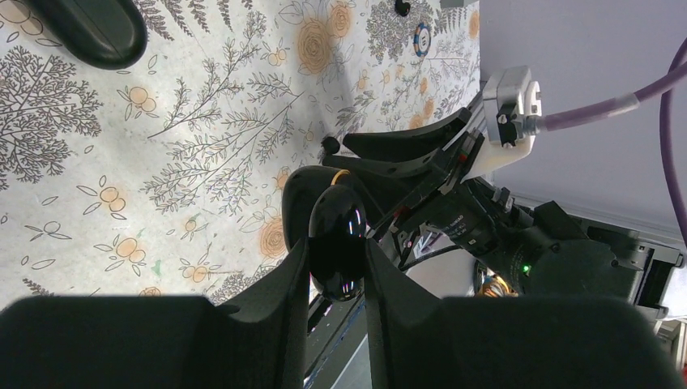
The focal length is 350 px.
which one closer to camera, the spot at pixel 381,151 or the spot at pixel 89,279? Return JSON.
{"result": "spot at pixel 89,279"}
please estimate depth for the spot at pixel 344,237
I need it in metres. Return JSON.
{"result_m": 0.13}
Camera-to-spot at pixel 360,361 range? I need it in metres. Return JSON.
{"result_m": 0.52}
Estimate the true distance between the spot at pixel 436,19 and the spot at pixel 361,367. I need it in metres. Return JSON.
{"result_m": 0.51}
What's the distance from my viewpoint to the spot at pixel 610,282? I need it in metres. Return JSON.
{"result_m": 0.21}
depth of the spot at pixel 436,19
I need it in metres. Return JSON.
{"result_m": 0.45}
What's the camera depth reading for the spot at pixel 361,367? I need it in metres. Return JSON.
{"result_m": 0.53}
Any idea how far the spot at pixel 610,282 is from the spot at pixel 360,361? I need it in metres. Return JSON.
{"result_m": 0.39}
